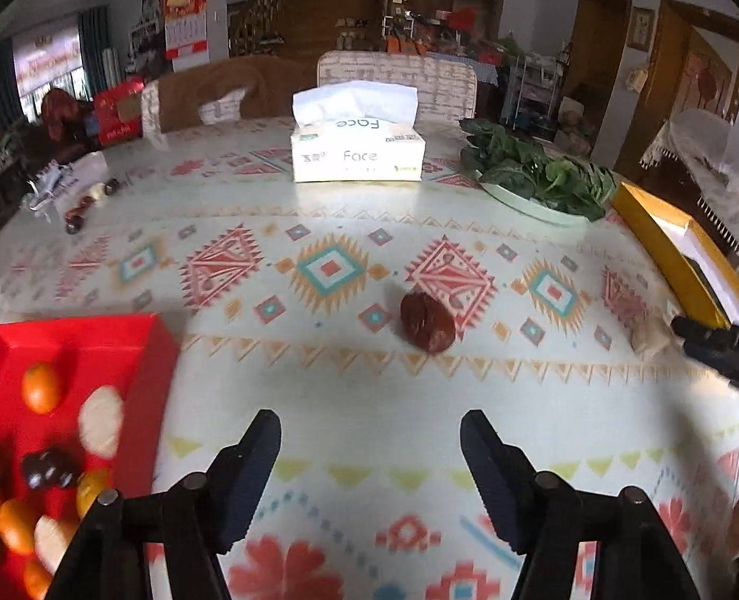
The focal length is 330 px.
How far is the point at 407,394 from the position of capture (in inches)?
6.77

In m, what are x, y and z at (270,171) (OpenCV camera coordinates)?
(-0.116, -0.154, 0.352)

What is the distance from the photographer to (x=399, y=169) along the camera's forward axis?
1.060 feet

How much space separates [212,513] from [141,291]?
0.726 ft

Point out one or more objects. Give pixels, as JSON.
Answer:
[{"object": "red tray", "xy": [82, 337]}]

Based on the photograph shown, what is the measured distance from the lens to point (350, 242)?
26.0 centimetres

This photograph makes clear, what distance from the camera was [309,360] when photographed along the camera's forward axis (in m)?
0.183

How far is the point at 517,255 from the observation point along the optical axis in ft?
0.874

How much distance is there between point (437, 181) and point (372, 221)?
12.2 cm

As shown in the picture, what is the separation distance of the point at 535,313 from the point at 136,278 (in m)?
0.322

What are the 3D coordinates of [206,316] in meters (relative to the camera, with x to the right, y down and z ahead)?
(-0.110, 0.009, 0.202)

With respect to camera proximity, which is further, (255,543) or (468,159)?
(468,159)

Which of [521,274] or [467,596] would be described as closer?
[467,596]

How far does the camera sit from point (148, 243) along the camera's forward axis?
0.846 feet

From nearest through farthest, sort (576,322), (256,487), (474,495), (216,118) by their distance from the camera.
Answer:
(256,487)
(474,495)
(576,322)
(216,118)

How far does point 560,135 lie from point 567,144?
0.202 metres

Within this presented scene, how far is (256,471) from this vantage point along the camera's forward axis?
0.082m

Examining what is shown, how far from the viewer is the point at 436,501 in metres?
0.131
